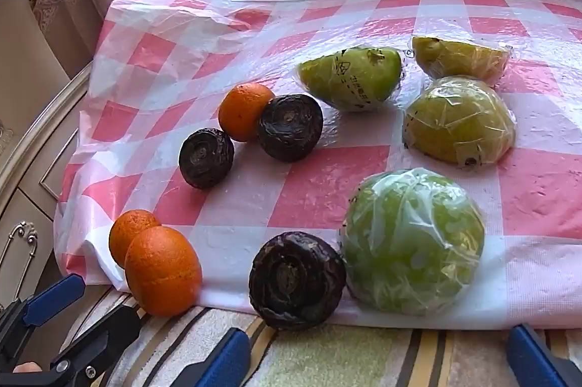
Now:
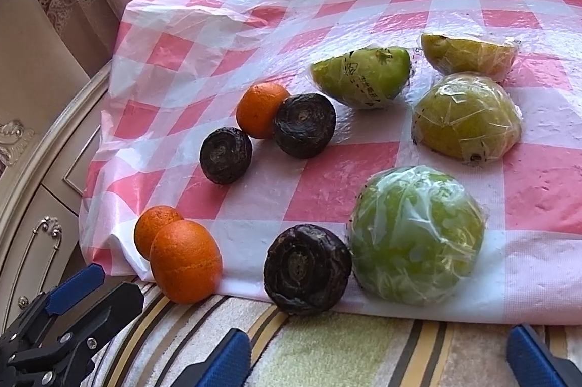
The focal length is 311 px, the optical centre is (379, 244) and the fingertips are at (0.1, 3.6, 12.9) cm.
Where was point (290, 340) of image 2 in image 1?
[281, 357]
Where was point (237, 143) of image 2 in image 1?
[219, 145]
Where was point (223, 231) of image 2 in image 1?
[203, 238]
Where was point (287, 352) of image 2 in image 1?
[279, 370]
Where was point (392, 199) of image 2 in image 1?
[391, 202]
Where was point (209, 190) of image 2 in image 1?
[188, 194]
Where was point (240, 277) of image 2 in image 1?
[222, 287]
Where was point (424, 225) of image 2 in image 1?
[427, 229]
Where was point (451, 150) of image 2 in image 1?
[445, 154]
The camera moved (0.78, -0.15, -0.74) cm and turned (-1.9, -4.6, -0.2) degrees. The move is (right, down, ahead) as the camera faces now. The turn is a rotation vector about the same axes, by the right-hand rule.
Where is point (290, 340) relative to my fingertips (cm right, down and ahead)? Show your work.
In image 1: (281, 357)
Lens distortion: large, but it mostly cancels out here
Without the rotation = (281, 357) rotated by (1.9, 4.6, 0.2) degrees = (308, 343)
Disparity in x = 308 - 290 = 18 px
Pixels from centre = 308 - 379 = -71 px
Depth = (focal length * move right - pixels from centre * move ahead) / disparity = (311 * 0.78 - (-71) * (-0.74)) / 18 = (242.58 - 52.54) / 18 = 190.04 / 18 = 10.6 cm
Right of the camera ~ -3.2 cm
Down from the camera ~ 3.5 cm
From the fingertips = (right, down, depth) - fingertips = (-3.2, 3.5, 10.6) - (0.1, 3.6, 12.9) = (-3.3, -0.1, -2.3) cm
Between the fingers? maybe
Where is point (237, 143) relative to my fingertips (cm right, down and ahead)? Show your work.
In image 1: (219, 145)
Lens distortion: too large to triangulate
Depth ~ 17.8 cm
Right of the camera ~ -9.1 cm
Down from the camera ~ -6.5 cm
From the fingertips = (right, down, depth) - fingertips = (-9.1, -6.5, 17.8) - (0.1, 3.6, 12.9) = (-9.2, -10.1, 4.9) cm
Between the fingers? no
